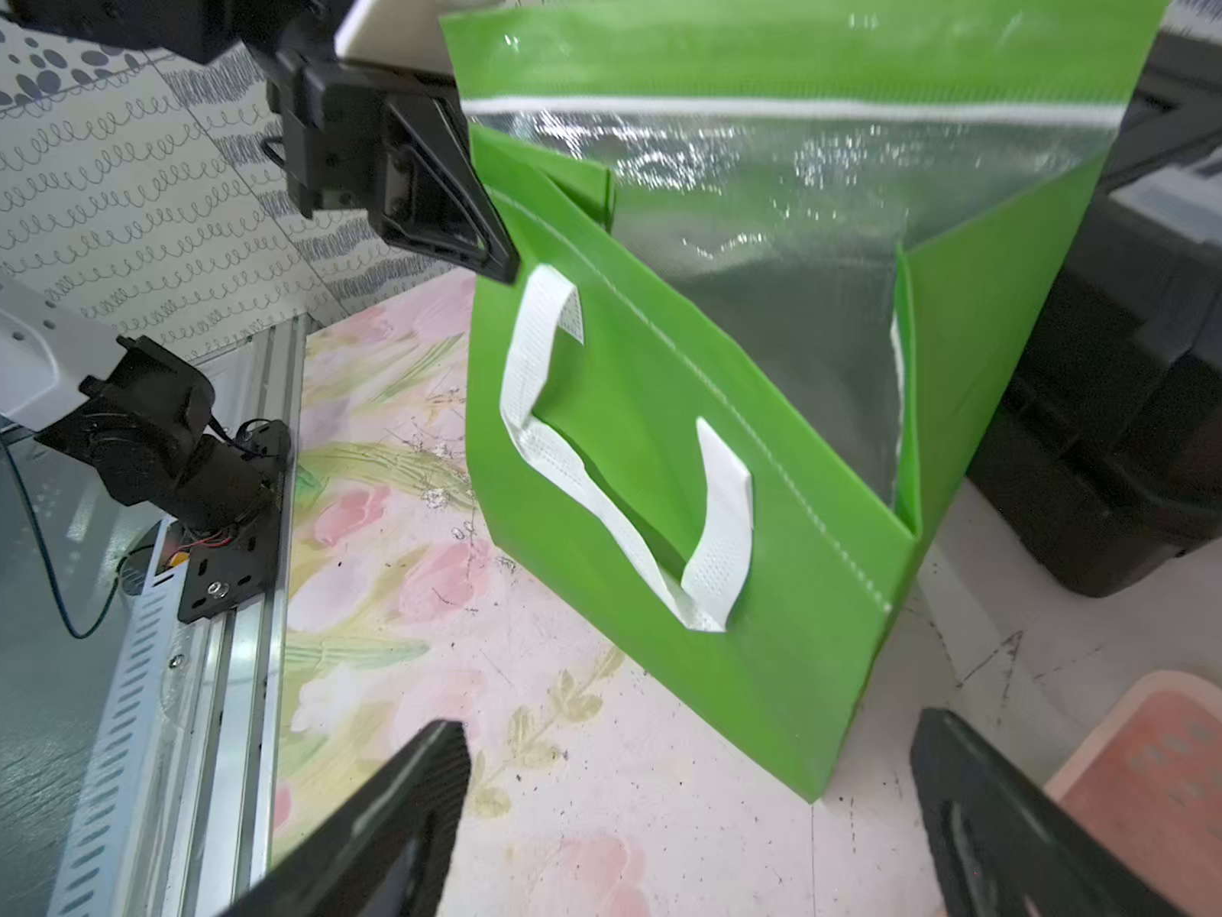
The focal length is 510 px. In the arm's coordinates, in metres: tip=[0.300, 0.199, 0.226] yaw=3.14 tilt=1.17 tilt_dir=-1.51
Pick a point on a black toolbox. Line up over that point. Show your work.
Black toolbox: at (1204, 393)
Going straight down, the gripper lands at: (744, 849)
Gap right in the picture ≈ 0.181 m
Gap up in the picture ≈ 0.112 m
Picture right, in the arm's axes = (cos(yaw), sin(yaw)) = (cos(3.14), sin(3.14)) = (-1.000, 0.002)
Picture up, in the arm's axes = (-sin(yaw), cos(yaw)) = (-0.002, -1.000)
Move = gap right × picture right + gap up × picture up = 0.181 × (-1.000, 0.002) + 0.112 × (-0.002, -1.000) = (-0.181, -0.112) m
New position = tip + move = (0.300, 0.199) + (-0.181, -0.112) = (0.119, 0.087) m
Length of the move = √((-0.181)² + (-0.112)²) = 0.213 m
Lined up before the move (within 0.02 m)? 0.213 ≥ 0.02, so no
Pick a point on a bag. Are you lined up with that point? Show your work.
Bag: at (791, 189)
Going straight down, the gripper lands at: (744, 849)
Gap right in the picture ≈ 0.036 m
Gap up in the picture ≈ 0.141 m
Picture right, in the arm's axes = (cos(yaw), sin(yaw)) = (cos(3.14), sin(3.14)) = (-1.000, 0.002)
Picture up, in the arm's axes = (-sin(yaw), cos(yaw)) = (-0.002, -1.000)
Move = gap right × picture right + gap up × picture up = 0.036 × (-1.000, 0.002) + 0.141 × (-0.002, -1.000) = (-0.036, -0.141) m
New position = tip + move = (0.300, 0.199) + (-0.036, -0.141) = (0.264, 0.058) m
Length of the move = √((-0.036)² + (-0.141)²) = 0.146 m
Lined up (within 0.02 m)? 0.146 ≥ 0.02, so no
